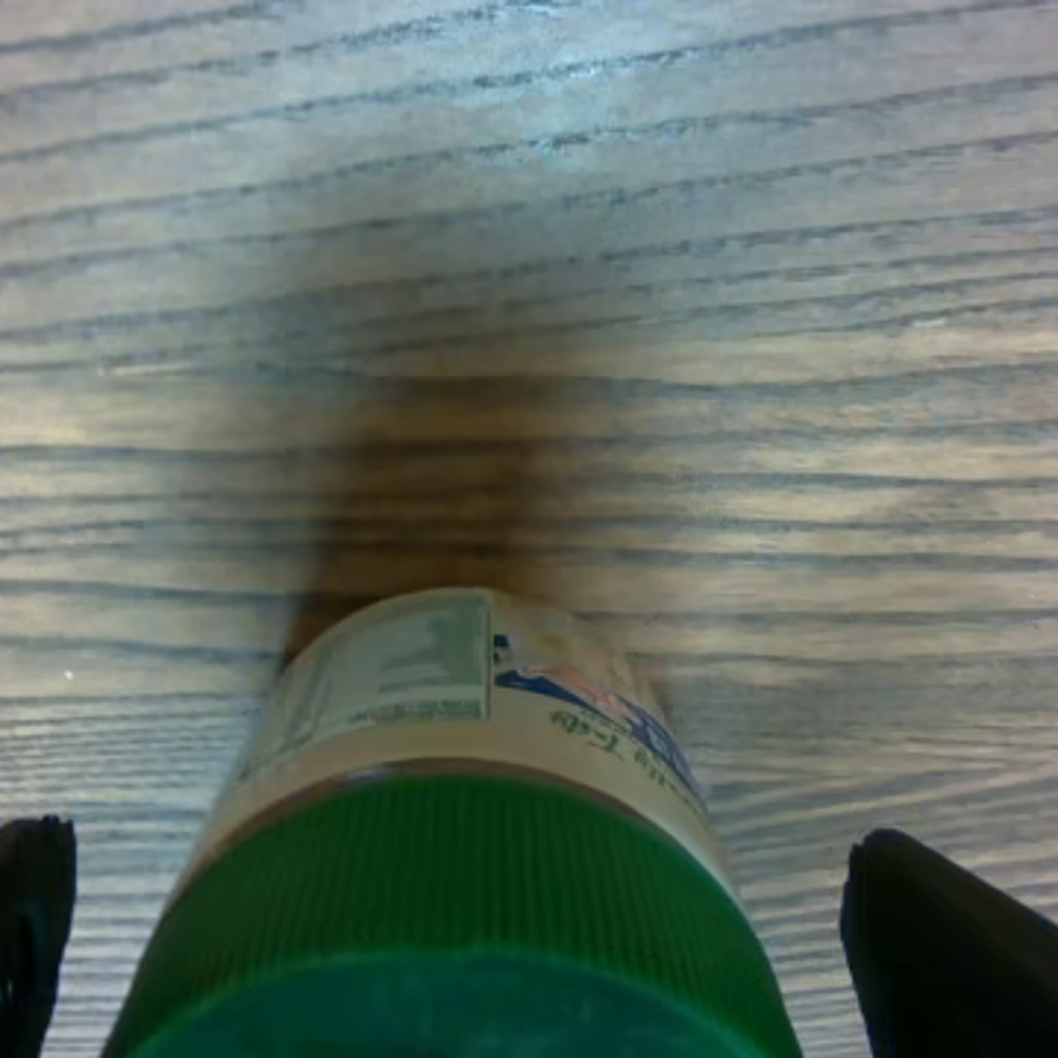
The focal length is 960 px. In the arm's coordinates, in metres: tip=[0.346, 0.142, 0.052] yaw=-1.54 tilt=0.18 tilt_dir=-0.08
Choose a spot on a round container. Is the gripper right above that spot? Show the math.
Round container: pixel (456, 891)
Spot straight below the gripper: (459, 651)
Gap right in the image ~ -0.001 m
Gap up in the image ~ 0.011 m (measured in the arm's xy plane; from this camera angle, the point appears below the landing spot)
Image right, in the arm's axes = (cos(yaw), sin(yaw)) = (cos(-1.54), sin(-1.54)) = (0.031, -1.000)
Image up, in the arm's axes = (-sin(yaw), cos(yaw)) = (1.000, 0.031)
Move = gap right * image right + gap up * image up = -0.001 * (0.031, -1.000) + 0.011 * (1.000, 0.031) = (0.011, 0.001) m
New position = tip + move = (0.346, 0.142) + (0.011, 0.001) = (0.357, 0.143) m
Length of the move = sqrt(0.011**2 + 0.001**2) = 0.011 m
Lined up (within 0.02 m)? 0.011 < 0.02, so yes
